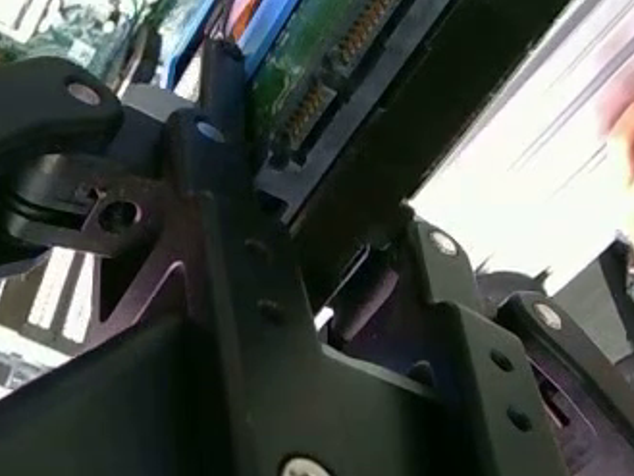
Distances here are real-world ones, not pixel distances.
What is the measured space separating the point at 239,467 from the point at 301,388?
0.51 inches

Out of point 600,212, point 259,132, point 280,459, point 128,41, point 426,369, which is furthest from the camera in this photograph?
point 600,212

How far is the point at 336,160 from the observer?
0.122 meters

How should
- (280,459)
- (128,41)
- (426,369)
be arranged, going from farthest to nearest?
1. (128,41)
2. (426,369)
3. (280,459)

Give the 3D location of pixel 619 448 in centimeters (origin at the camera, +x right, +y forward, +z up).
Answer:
(4.0, 10.8, -2.7)

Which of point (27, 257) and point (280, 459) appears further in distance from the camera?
point (27, 257)

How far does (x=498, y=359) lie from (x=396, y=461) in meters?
0.024

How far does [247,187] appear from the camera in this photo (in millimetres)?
106

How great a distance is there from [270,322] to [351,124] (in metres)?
0.045

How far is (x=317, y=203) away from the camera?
0.417 feet

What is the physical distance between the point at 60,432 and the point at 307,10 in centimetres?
9.0

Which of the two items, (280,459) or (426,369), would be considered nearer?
(280,459)

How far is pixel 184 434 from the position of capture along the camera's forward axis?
0.073 meters

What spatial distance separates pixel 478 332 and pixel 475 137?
403 millimetres

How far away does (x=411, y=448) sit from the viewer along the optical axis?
0.288 ft

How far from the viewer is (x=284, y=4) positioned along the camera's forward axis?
0.141 meters

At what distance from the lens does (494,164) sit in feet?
1.659

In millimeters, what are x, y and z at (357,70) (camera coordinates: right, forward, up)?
(6, 115, 25)

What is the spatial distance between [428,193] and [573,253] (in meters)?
0.117

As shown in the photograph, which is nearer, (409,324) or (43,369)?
(409,324)

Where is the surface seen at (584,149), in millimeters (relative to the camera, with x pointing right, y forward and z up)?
(169, 502, 57)

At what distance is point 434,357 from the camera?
4.09 inches

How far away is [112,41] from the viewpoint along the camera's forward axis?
0.411 m
